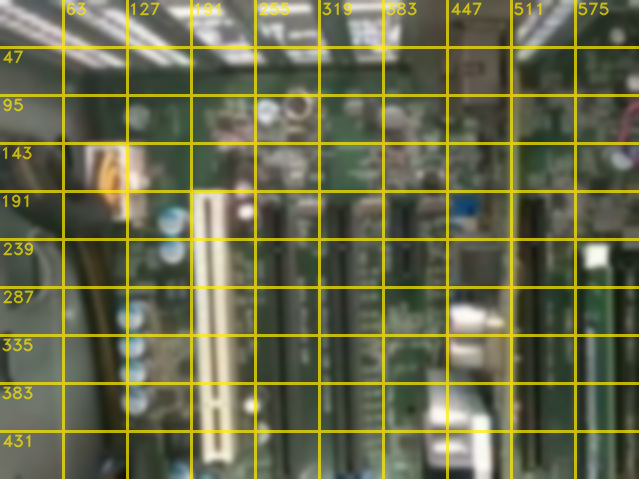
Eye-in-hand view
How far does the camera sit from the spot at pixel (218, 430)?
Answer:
Approx. 10.3 inches.
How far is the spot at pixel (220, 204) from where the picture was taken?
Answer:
Approx. 10.2 inches.
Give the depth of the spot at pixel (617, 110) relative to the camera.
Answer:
Approx. 10.2 inches.
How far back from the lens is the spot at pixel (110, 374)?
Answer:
Approx. 10.8 inches.
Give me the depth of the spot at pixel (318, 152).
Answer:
Approx. 10.6 inches.
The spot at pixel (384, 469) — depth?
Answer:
Approx. 10.6 inches.
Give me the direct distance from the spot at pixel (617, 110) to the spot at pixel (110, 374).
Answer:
Approx. 7.4 inches.
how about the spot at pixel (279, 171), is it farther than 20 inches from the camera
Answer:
No.
